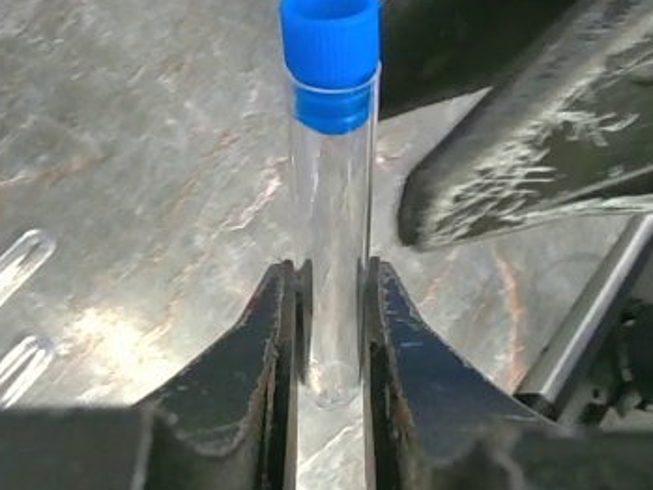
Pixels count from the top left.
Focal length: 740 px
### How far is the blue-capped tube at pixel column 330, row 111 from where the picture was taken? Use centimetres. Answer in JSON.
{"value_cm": 9.5}

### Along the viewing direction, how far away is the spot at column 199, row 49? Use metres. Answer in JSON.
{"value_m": 0.341}

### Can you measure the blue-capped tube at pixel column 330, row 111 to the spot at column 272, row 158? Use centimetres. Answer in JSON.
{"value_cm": 26.2}

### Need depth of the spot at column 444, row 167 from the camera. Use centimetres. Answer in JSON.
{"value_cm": 9.5}

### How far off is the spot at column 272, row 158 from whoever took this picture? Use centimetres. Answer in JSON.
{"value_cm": 35.5}

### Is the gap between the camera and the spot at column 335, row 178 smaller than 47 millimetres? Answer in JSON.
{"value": false}

